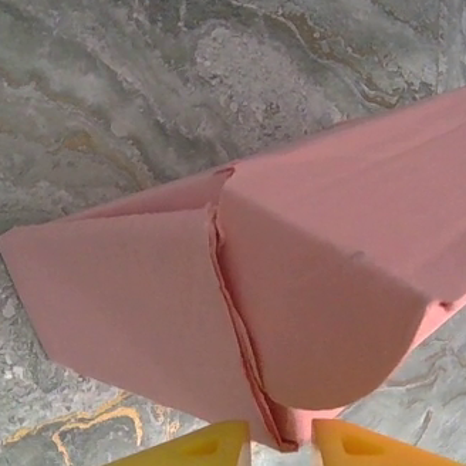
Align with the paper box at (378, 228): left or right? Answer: right
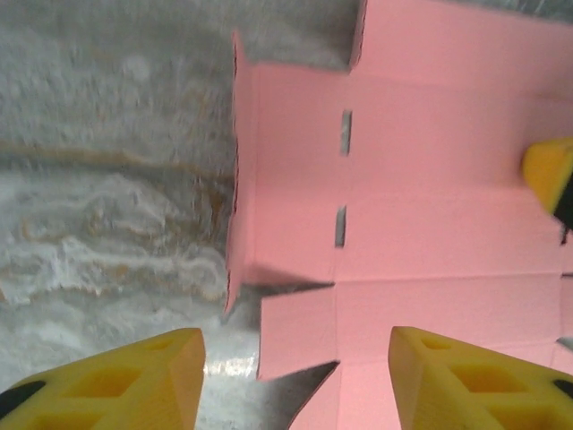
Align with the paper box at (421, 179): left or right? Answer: right
